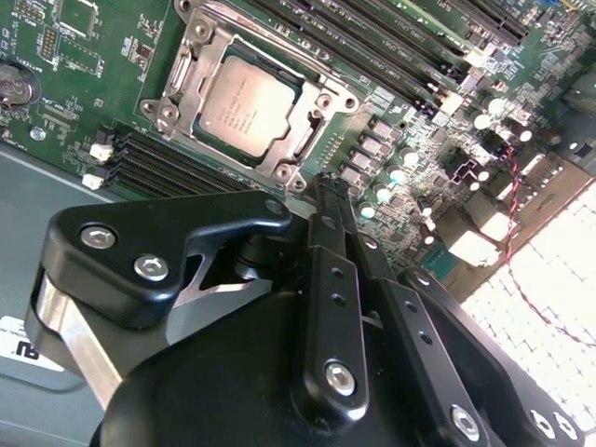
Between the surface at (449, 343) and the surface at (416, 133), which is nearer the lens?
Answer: Of the surface at (416, 133) and the surface at (449, 343), the one in front from the camera's view is the surface at (449, 343).
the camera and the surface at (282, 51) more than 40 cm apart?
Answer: No.
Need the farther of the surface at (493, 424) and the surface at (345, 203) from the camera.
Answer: Measured from the camera, the farther of the surface at (493, 424) and the surface at (345, 203) is the surface at (345, 203).
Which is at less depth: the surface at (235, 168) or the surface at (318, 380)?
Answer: Between the surface at (235, 168) and the surface at (318, 380), the lens is nearest to the surface at (318, 380).
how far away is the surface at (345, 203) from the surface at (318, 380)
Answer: The direct distance between the surface at (318, 380) and the surface at (345, 203) works out to 9.6 cm.
